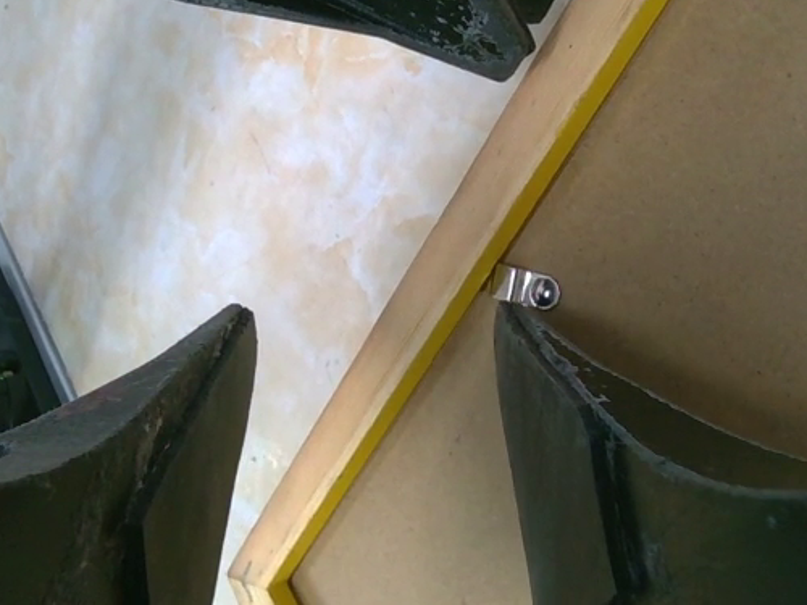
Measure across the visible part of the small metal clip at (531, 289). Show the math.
Physical span: about 1.5 cm
Opposite edges: (492, 280), (559, 296)
Span in the image = sqrt((559 - 492)^2 + (296 - 280)^2) = 69 px
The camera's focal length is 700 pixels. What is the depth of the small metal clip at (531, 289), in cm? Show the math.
Distance from the camera = focal length * physical span / span in the image = 700 * 1.5 / 69 = 15.2 cm
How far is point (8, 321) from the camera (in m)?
0.377
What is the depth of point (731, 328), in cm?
12.1
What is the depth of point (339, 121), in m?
0.213
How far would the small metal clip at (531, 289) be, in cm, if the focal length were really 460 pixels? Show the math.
Distance from the camera = focal length * physical span / span in the image = 460 * 1.5 / 69 = 10.0 cm
